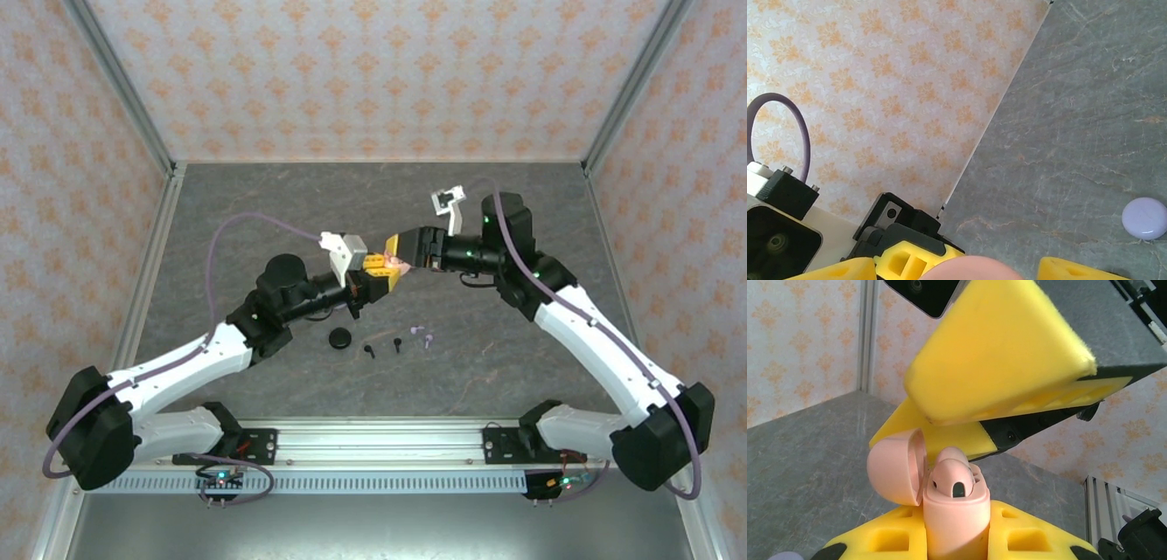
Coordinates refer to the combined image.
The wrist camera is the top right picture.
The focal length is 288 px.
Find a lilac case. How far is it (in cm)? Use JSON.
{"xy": [1147, 218], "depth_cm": 32.3}
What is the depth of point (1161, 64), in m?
0.41
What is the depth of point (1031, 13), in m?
0.78
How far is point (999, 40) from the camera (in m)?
0.77
